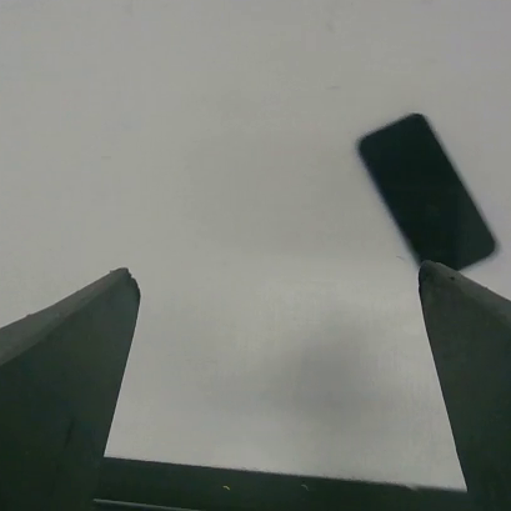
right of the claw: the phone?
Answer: yes
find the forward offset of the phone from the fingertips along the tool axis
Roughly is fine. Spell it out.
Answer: one hundred eighty-six millimetres
